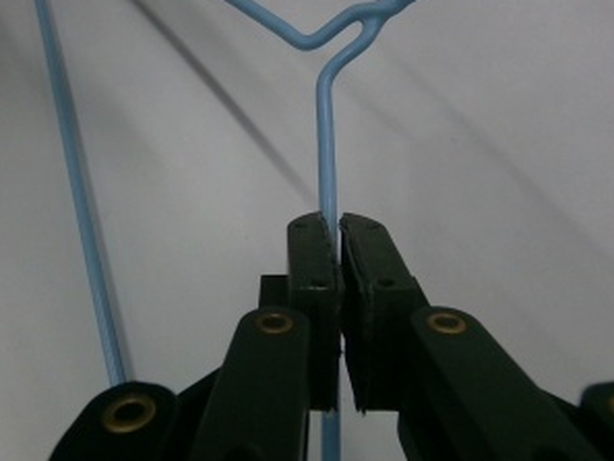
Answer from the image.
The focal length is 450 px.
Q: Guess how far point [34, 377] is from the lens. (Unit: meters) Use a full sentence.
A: Measured from the camera, point [34, 377] is 0.139 meters away.
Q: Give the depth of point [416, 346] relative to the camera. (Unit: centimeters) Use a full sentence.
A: Looking through the camera, point [416, 346] is about 6.6 centimeters away.
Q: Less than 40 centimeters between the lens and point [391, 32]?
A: yes
